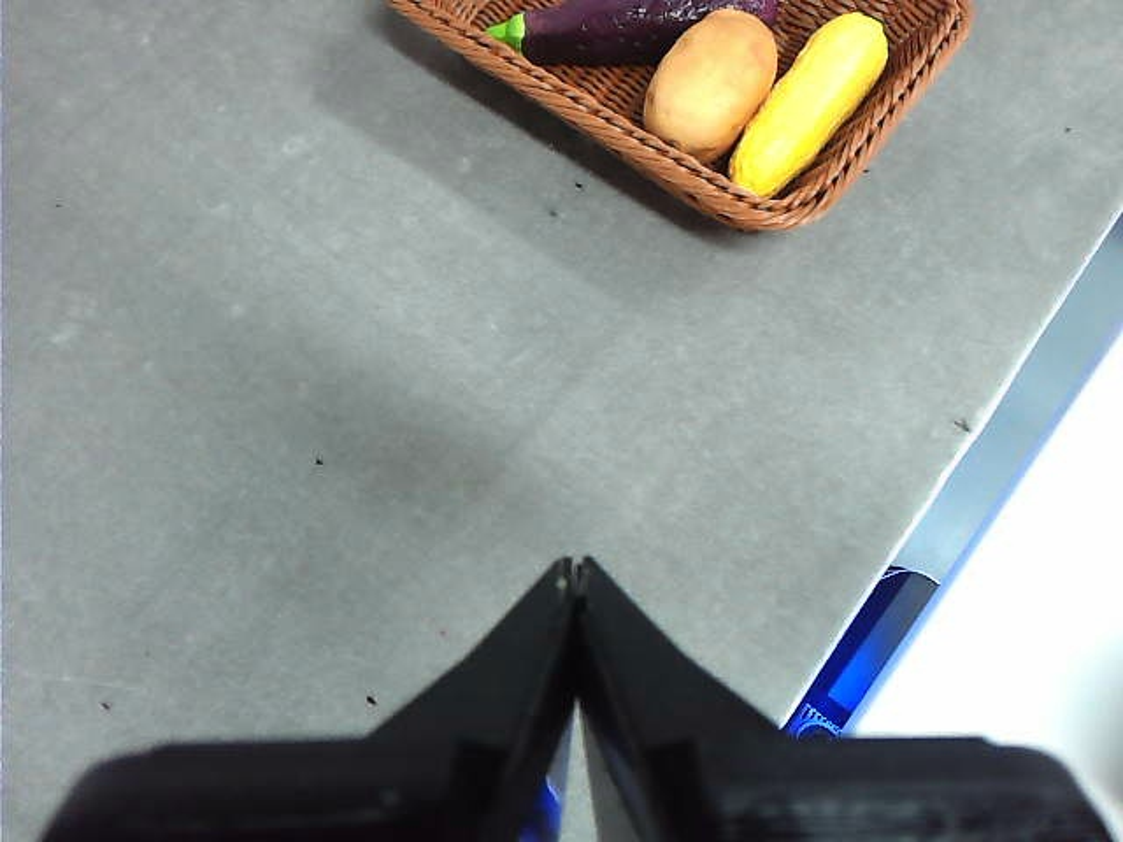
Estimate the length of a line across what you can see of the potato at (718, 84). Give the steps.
Actual span: about 5.7 cm
Edges: (669, 51), (755, 109)
Apparent span = sqrt((755 - 669)^2 + (109 - 51)^2) = 104 px
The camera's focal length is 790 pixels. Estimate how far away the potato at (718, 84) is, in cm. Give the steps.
Distance from the camera = focal length * actual span / apparent span = 790 * 5.7 / 104 = 43.3 cm
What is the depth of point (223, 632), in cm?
38.3
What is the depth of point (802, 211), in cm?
39.2
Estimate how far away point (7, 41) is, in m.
0.528
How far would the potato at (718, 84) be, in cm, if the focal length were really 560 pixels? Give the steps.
Distance from the camera = focal length * actual span / apparent span = 560 * 5.7 / 104 = 30.7 cm
